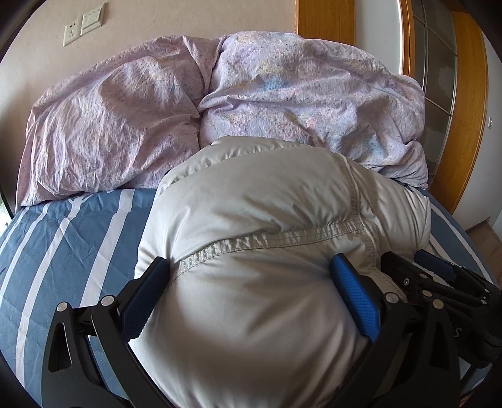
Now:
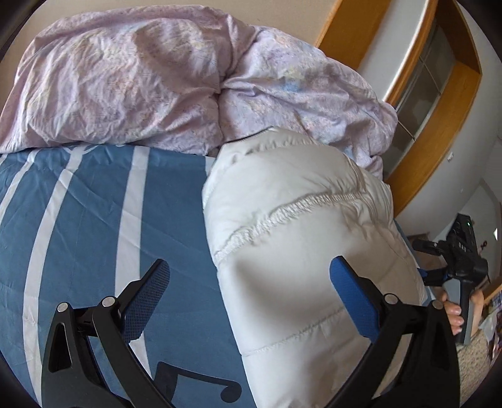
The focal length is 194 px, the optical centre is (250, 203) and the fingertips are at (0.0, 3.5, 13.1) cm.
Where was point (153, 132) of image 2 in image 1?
[131, 174]
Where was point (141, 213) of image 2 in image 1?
[112, 255]
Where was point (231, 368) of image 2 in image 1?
out of view
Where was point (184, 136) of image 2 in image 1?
[162, 171]
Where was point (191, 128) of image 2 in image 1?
[167, 161]
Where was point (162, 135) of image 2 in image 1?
[142, 174]
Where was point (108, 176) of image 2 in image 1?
[95, 221]
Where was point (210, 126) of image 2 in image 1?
[186, 154]
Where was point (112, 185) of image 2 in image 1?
[96, 230]
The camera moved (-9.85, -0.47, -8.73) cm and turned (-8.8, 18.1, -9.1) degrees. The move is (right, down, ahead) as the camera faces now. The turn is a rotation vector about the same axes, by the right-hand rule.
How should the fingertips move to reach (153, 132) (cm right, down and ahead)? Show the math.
Same point in image 1: (131, 174)
Lens distortion: too large to triangulate
Depth ~ 27.7 cm
Right of the camera ~ -16.1 cm
Down from the camera ~ -11.8 cm
Offset = (right, down, depth) - fingertips = (-16.1, -11.8, 27.7) - (0.0, 3.5, 13.1) = (-16.1, -15.3, 14.6) cm
Between the fingers? no
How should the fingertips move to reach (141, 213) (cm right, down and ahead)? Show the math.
Same point in image 1: (112, 255)
Lens distortion: too large to triangulate
Depth ~ 22.6 cm
Right of the camera ~ -14.3 cm
Down from the camera ~ 1.3 cm
Offset = (right, down, depth) - fingertips = (-14.3, 1.3, 22.6) - (0.0, 3.5, 13.1) = (-14.3, -2.2, 9.5) cm
Between the fingers? no
